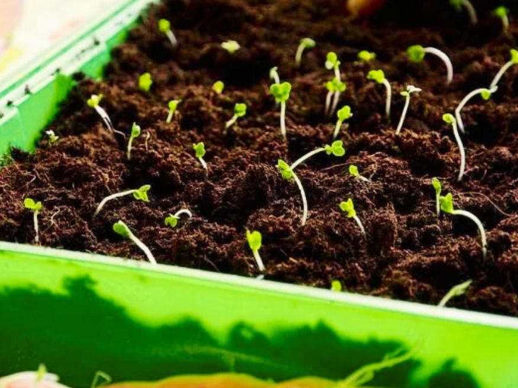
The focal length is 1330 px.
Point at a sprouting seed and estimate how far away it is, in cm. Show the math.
Position in the image: (459, 142)
Endpoints: (450, 113), (462, 178)
Size in the image = √((462 − 450)² + (178 − 113)²) = 66 px
True size ≈ 2.3 cm
Depth = focal length × true size / size in the image = 1330 × 2.3 / 66 = 46.3 cm
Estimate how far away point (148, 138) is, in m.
0.49
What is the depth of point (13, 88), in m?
0.50
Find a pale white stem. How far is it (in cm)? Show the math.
Position in the image: (479, 227)
Endpoints: (462, 209), (485, 256)
Size in the image = √((485 − 462)² + (256 − 209)²) = 52 px
True size ≈ 1.7 cm
Depth = focal length × true size / size in the image = 1330 × 1.7 / 52 = 43.5 cm
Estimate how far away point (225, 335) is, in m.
0.40
